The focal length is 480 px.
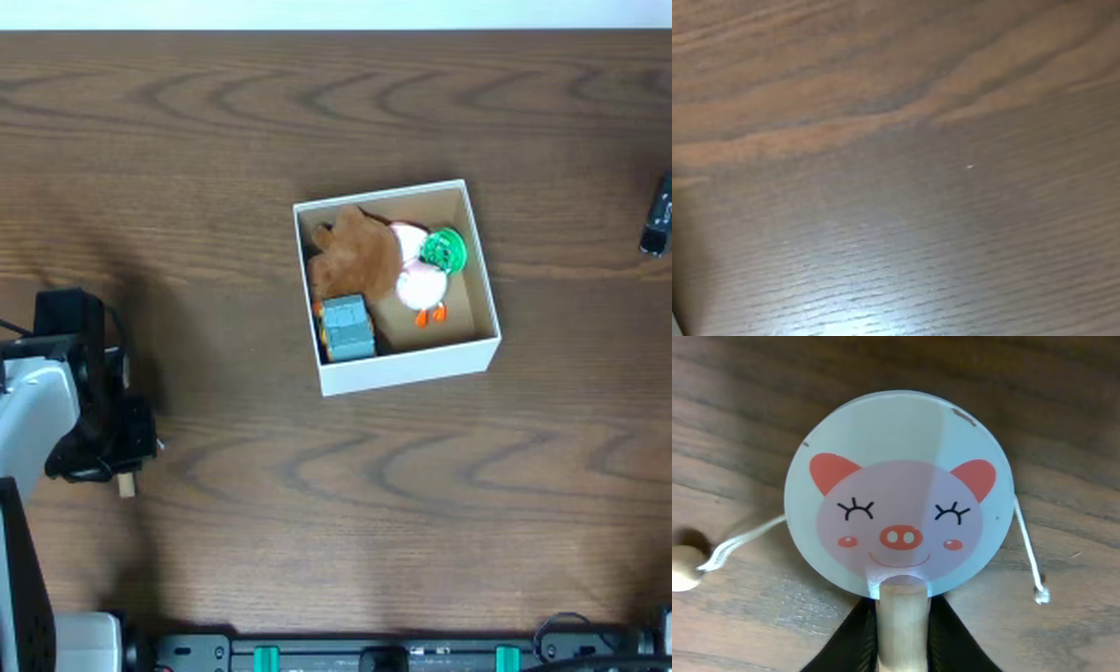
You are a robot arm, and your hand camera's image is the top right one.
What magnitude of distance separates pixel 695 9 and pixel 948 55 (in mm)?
152

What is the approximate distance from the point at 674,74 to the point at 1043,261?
246mm

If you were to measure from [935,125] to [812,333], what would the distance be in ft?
0.489

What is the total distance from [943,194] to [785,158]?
96 millimetres

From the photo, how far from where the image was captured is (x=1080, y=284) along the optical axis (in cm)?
27.8

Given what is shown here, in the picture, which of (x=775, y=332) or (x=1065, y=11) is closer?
(x=1065, y=11)

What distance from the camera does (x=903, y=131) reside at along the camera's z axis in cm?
28.3

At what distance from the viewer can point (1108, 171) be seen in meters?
0.273

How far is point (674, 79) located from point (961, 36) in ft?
0.567

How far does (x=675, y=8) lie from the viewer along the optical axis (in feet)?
0.953

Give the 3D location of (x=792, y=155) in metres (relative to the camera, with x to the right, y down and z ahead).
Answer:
(-0.061, -0.007, 0.290)

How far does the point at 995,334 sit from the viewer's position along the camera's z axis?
28.5cm

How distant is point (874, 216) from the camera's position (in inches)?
11.31

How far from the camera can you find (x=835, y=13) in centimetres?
28.2

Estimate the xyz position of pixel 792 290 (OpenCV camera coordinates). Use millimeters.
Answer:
(-63, 76, 295)

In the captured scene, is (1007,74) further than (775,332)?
No

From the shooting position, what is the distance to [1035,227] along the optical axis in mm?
279

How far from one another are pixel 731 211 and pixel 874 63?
0.410ft

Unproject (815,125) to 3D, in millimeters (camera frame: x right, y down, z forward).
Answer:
(-47, -25, 287)

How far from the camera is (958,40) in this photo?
27.7 centimetres
